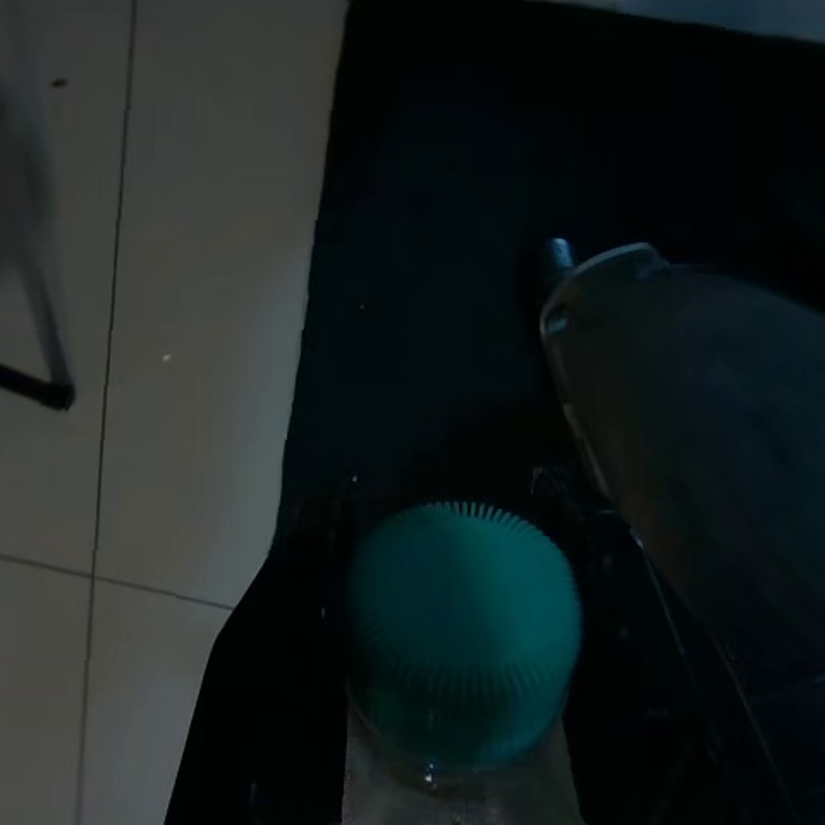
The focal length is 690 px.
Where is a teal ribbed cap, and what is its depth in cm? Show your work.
Position in the image: (461, 600)
Edges: (464, 504), (464, 767)
Apparent size = 767 - 504 = 263 px
True size ≈ 2.8 cm
Depth = focal length · true size / apparent size = 690 · 2.8 / 263 = 7.3 cm
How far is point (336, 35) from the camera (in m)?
0.57
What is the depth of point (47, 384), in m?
0.67
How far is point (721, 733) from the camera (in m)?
0.06
